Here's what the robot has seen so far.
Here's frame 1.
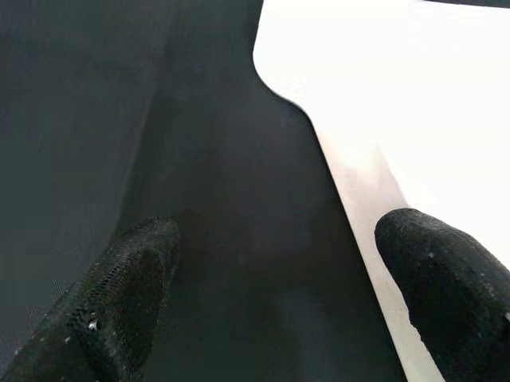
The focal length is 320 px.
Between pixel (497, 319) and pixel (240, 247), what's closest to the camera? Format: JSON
{"answer": "pixel (497, 319)"}
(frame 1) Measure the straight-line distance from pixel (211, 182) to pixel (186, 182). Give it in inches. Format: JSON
{"answer_in": 0.4}
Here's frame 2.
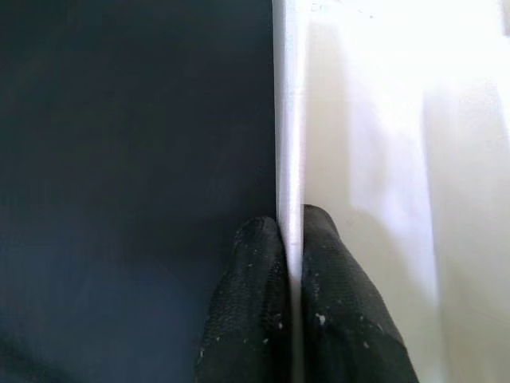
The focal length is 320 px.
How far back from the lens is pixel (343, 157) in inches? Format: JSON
{"answer_in": 5.7}
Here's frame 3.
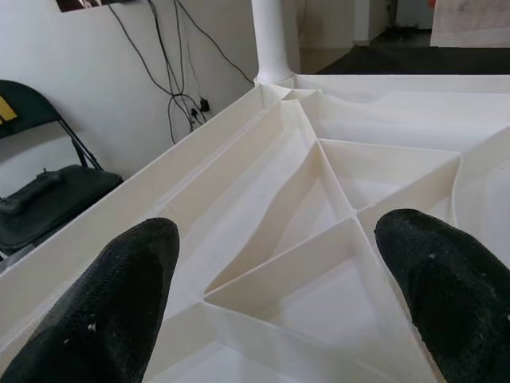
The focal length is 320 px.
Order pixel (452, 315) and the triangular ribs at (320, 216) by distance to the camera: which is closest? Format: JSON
{"answer": "pixel (452, 315)"}
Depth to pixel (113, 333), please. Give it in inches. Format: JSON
{"answer_in": 2.5}
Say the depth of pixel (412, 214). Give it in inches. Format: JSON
{"answer_in": 3.6}
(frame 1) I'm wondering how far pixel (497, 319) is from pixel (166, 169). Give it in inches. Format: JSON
{"answer_in": 4.6}
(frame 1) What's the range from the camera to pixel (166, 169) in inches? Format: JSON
{"answer_in": 5.2}
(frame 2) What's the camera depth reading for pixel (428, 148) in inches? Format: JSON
{"answer_in": 6.2}
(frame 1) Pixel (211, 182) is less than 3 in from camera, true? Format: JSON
{"answer": false}
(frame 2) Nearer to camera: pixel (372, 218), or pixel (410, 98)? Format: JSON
{"answer": "pixel (372, 218)"}
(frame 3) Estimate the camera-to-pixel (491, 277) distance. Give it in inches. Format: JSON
{"answer_in": 2.5}
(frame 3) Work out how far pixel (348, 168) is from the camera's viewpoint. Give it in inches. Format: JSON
{"answer_in": 8.3}
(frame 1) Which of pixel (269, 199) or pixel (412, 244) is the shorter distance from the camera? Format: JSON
{"answer": "pixel (412, 244)"}
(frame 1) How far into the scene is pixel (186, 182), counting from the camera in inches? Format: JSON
{"answer_in": 5.1}
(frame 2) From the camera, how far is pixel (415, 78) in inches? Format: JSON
{"answer_in": 6.5}
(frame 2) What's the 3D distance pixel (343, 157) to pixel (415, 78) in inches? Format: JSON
{"answer_in": 2.5}
